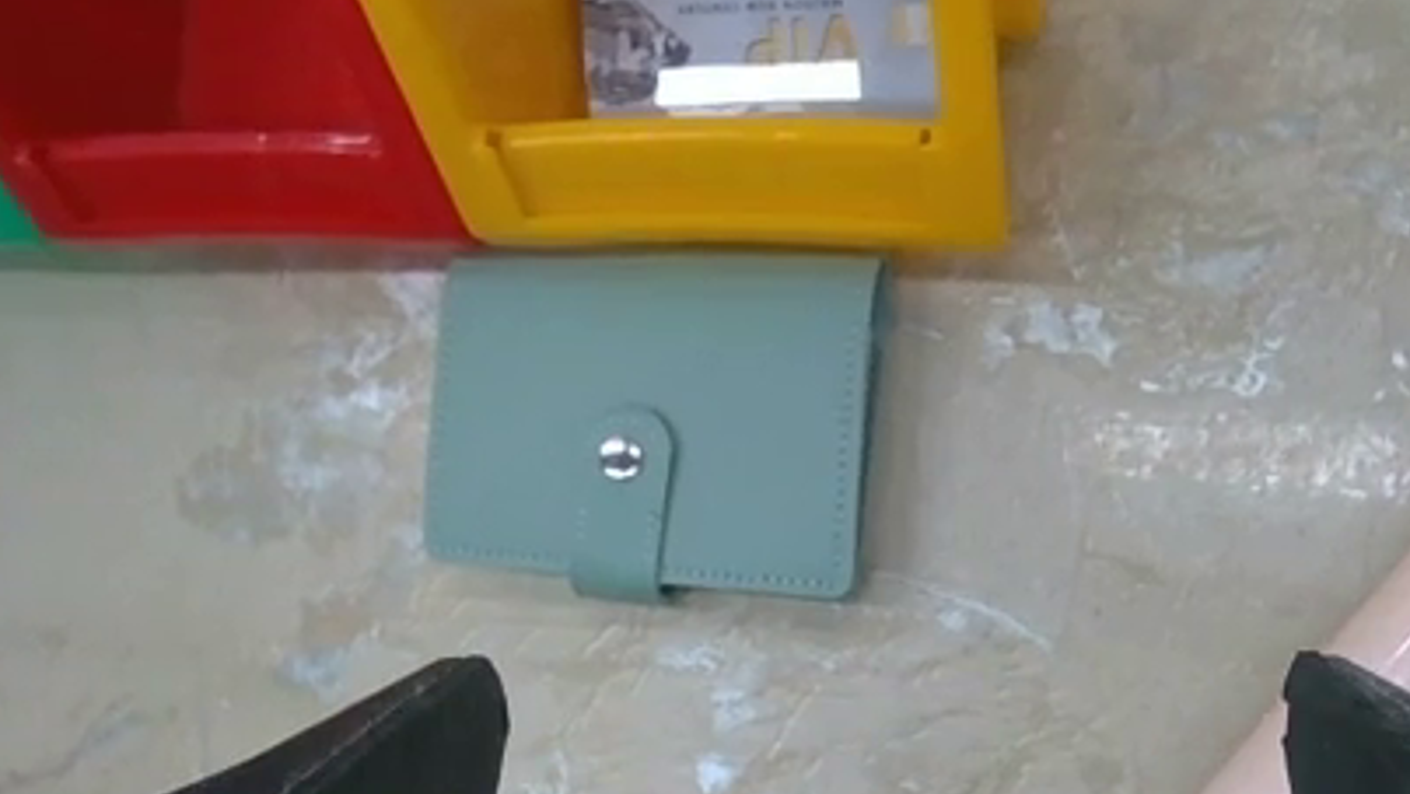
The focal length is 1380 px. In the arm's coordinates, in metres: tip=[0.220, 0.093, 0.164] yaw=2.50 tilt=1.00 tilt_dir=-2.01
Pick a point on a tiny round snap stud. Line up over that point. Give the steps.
Tiny round snap stud: pixel (617, 452)
Spot straight below the gripper: (1098, 671)
Error right in the image: about -0.103 m
Error up in the image: about 0.047 m
Image right, in the arm's axes = (cos(yaw), sin(yaw)) = (cos(2.50), sin(2.50)) = (-0.801, 0.598)
Image up, in the arm's axes = (-sin(yaw), cos(yaw)) = (-0.598, -0.801)
Move = error right * image right + error up * image up = -0.103 * (-0.801, 0.598) + 0.047 * (-0.598, -0.801) = (0.054, -0.099) m
Target = tip + move = (0.220, 0.093) + (0.054, -0.099) = (0.274, -0.006) m
Length of the move = sqrt(0.054^2 + (-0.099)^2) = 0.113 m
Lined up before the move (within 0.02 m)? 0.113 >= 0.02, so no
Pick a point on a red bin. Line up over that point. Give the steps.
Red bin: pixel (166, 75)
Spot straight below the gripper: (1098, 671)
Error right in the image: about -0.236 m
Error up in the image: about 0.151 m
Image right, in the arm's axes = (cos(yaw), sin(yaw)) = (cos(2.50), sin(2.50)) = (-0.801, 0.598)
Image up, in the arm's axes = (-sin(yaw), cos(yaw)) = (-0.598, -0.801)
Move = error right * image right + error up * image up = -0.236 * (-0.801, 0.598) + 0.151 * (-0.598, -0.801) = (0.099, -0.262) m
Target = tip + move = (0.220, 0.093) + (0.099, -0.262) = (0.319, -0.169) m
Length of the move = sqrt(0.099^2 + (-0.262)^2) = 0.280 m
Lined up before the move (within 0.02 m)? 0.280 >= 0.02, so no
